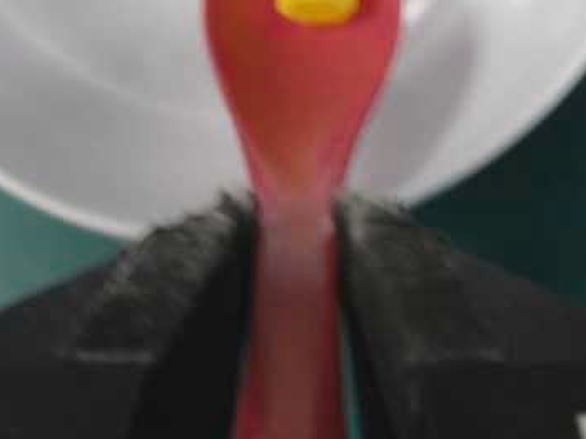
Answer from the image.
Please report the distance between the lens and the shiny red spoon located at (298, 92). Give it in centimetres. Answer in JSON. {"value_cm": 17.5}
